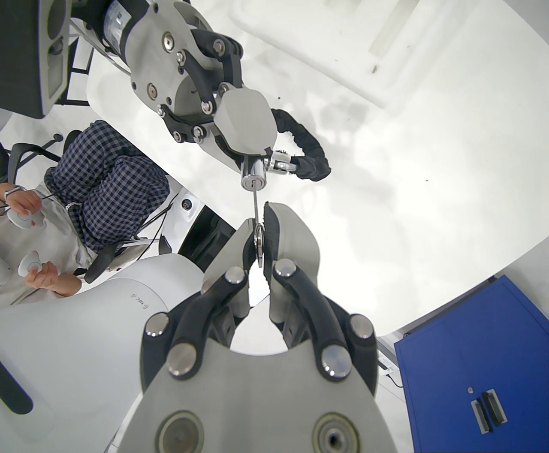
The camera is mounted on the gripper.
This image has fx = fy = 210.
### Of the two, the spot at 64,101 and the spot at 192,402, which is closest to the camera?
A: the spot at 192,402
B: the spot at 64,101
A

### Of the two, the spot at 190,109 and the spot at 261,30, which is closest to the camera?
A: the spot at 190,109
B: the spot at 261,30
A

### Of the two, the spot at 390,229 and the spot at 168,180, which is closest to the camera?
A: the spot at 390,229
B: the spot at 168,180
A

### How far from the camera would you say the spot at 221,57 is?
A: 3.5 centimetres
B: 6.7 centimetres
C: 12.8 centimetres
C

